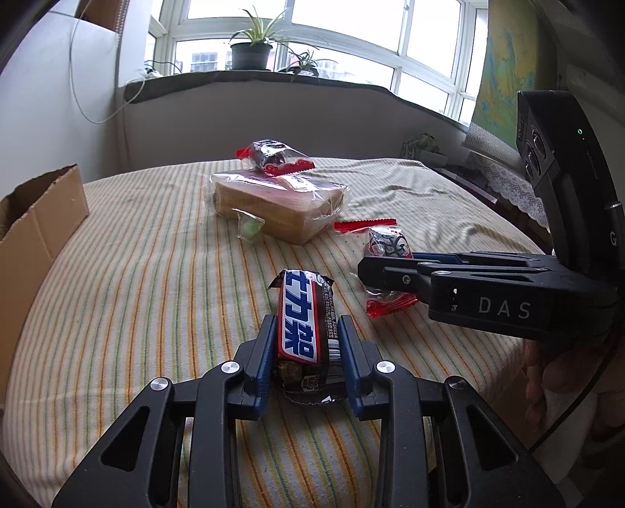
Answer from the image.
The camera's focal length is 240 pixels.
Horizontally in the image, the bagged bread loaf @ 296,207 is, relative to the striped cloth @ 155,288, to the right.
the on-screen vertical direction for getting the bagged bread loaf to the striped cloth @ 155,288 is down
